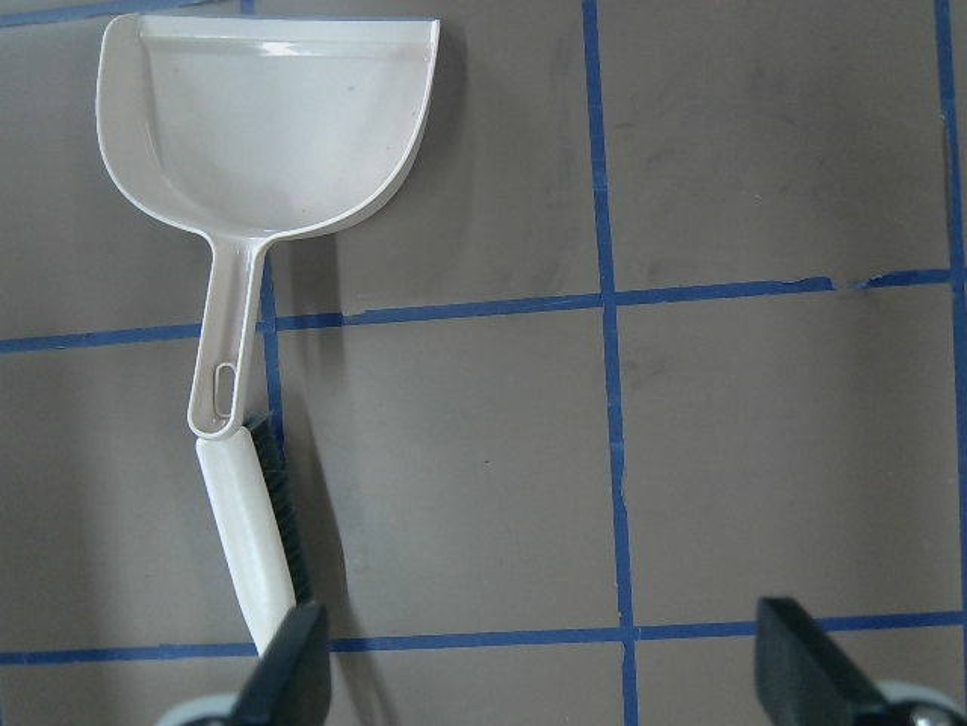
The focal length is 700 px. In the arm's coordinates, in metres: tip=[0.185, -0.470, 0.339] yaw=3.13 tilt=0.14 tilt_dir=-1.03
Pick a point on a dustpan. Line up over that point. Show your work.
Dustpan: at (257, 132)
Going straight down, the gripper lands at: (540, 454)
Gap right in the image ~ -0.198 m
Gap up in the image ~ 0.234 m
Image right, in the arm's axes = (cos(yaw), sin(yaw)) = (cos(3.13), sin(3.13)) = (-1.000, 0.012)
Image up, in the arm's axes = (-sin(yaw), cos(yaw)) = (-0.012, -1.000)
Move = gap right * image right + gap up * image up = -0.198 * (-1.000, 0.012) + 0.234 * (-0.012, -1.000) = (0.195, -0.236) m
Goal = tip + move = (0.185, -0.470) + (0.195, -0.236) = (0.380, -0.706) m
Distance to move = sqrt(0.195**2 + (-0.236)**2) = 0.306 m
Lined up to begin with (within 0.02 m)? 0.306 >= 0.02, so no
